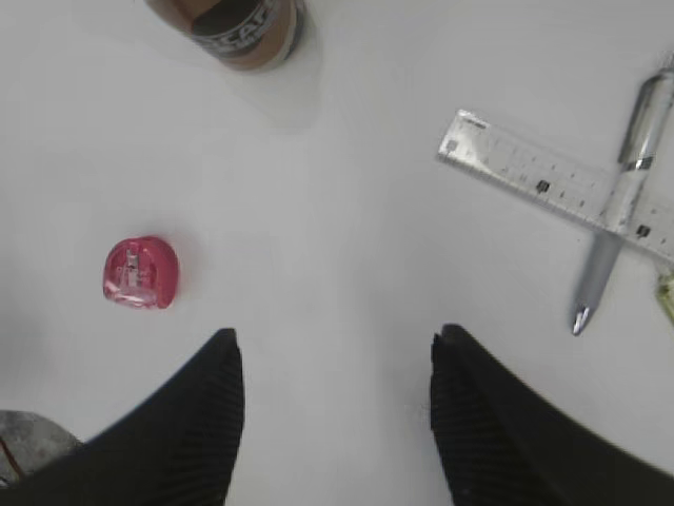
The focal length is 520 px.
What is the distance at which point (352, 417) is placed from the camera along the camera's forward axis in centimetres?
29.1

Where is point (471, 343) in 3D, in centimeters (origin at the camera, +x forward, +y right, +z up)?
(10.5, 2.7, -2.2)

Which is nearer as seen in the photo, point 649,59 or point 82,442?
point 649,59

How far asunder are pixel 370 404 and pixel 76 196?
213 millimetres

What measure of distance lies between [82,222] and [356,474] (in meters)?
0.22

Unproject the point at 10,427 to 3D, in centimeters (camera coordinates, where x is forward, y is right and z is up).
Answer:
(32.8, -20.8, -12.2)

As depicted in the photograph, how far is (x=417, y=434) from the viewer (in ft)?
0.93

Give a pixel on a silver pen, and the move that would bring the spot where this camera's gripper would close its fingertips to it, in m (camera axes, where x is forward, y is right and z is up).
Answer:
(620,201), offset (0.130, 0.137, 0.041)

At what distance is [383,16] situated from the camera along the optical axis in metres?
0.28

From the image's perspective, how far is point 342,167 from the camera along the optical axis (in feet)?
0.93

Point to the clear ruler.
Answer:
(563,189)

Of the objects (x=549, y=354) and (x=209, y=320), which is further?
(x=209, y=320)

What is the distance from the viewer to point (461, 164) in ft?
0.89

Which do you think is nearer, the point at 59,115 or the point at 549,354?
the point at 549,354

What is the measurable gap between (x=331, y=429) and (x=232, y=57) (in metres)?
0.20

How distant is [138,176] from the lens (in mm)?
306

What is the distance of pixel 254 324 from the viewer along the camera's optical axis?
0.30m

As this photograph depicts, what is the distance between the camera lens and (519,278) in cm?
27.1

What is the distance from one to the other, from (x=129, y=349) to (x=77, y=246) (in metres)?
0.07
